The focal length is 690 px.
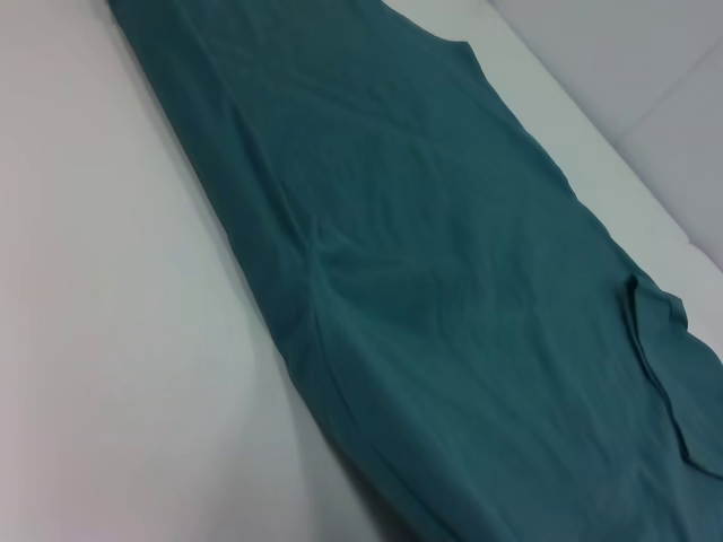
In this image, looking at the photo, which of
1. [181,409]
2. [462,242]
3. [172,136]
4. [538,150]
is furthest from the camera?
[538,150]

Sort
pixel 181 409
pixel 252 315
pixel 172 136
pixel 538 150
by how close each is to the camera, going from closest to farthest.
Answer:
pixel 181 409
pixel 252 315
pixel 172 136
pixel 538 150

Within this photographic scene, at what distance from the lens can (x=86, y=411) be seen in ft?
0.724

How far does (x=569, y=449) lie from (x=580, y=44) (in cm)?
89.9

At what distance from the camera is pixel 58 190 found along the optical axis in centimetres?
27.6

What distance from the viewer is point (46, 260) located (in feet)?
0.822

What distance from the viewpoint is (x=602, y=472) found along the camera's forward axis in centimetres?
38.0

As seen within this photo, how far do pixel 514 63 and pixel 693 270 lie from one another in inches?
15.48

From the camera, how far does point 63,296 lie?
245 mm

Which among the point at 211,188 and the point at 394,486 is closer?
the point at 394,486

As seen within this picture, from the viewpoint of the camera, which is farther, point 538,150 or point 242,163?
point 538,150

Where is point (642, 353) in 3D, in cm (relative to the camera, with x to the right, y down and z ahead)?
(21.4, 5.8, 51.8)

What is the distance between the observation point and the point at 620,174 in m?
0.937

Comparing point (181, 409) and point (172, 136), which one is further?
point (172, 136)

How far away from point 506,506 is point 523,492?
0.018 meters

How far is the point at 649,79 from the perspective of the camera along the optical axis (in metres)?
1.019

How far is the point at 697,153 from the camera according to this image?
0.956 m

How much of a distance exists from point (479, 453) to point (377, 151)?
24.2 centimetres

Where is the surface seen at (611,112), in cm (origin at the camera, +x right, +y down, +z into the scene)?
(39.1, -25.0, 105.7)

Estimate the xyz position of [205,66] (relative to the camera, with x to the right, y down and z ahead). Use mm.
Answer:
(-90, -127, 418)

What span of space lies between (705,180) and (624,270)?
40.9cm

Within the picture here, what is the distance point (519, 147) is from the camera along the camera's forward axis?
2.319 feet

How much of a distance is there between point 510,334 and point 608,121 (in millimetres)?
753
